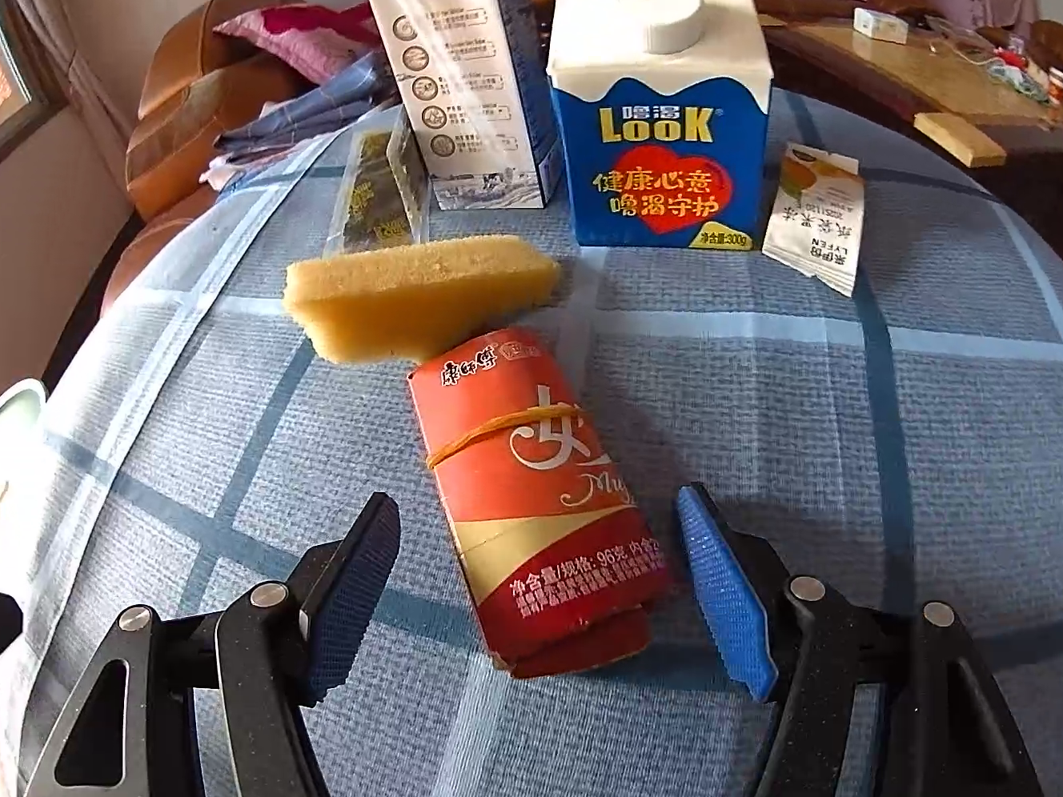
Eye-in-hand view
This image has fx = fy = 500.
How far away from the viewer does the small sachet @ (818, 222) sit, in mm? Approximately 155 millimeters.
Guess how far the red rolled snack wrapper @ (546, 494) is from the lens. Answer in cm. Approximately 10.8 centimeters.
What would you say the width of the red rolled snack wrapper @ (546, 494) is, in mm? Approximately 42 millimeters.
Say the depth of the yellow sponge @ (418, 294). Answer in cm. Approximately 14.8 centimeters.
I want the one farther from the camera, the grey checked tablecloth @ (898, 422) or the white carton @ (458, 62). The white carton.
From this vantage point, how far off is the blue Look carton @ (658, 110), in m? Approximately 0.141 meters.
